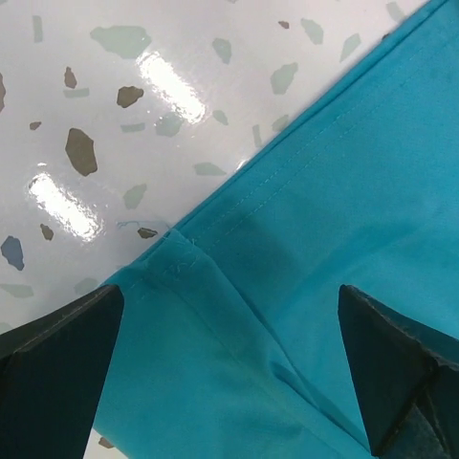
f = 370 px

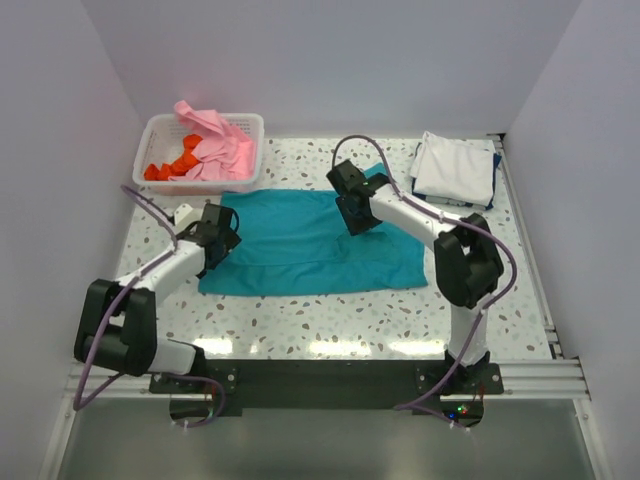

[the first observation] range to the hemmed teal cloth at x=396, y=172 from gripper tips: 11.0 centimeters
